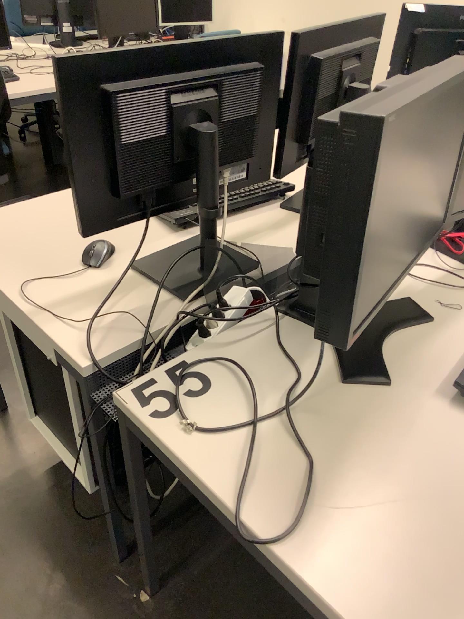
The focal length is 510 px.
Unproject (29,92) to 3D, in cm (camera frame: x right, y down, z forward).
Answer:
(-108, -113, 276)

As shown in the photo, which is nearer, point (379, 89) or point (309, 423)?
point (379, 89)

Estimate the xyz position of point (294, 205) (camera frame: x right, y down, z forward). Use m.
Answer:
(0.20, -0.31, 1.63)

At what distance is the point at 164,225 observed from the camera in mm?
1501

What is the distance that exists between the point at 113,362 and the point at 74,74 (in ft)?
1.81

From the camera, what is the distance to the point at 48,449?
169 centimetres

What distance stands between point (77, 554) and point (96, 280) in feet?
2.58

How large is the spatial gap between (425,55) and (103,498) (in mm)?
1885

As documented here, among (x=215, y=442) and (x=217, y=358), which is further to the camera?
(x=217, y=358)

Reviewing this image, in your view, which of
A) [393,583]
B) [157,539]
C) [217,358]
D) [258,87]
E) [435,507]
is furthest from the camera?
[157,539]

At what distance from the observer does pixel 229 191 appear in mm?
1570

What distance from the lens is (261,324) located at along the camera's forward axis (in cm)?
113

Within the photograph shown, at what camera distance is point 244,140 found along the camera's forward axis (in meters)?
1.23

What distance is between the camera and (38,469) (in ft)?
5.40

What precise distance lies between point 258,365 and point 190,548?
74 centimetres

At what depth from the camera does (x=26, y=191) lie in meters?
3.29

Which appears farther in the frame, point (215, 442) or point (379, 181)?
point (379, 181)

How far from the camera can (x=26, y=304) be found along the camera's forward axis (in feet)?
3.86

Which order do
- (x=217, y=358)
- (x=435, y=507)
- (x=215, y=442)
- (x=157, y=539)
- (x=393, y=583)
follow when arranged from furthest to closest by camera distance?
(x=157, y=539), (x=217, y=358), (x=215, y=442), (x=435, y=507), (x=393, y=583)

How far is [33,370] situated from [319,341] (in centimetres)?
85

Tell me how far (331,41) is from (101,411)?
3.81 feet

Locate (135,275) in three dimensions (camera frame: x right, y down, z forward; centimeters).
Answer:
(-24, -7, 127)

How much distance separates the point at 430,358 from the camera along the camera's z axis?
1052 mm
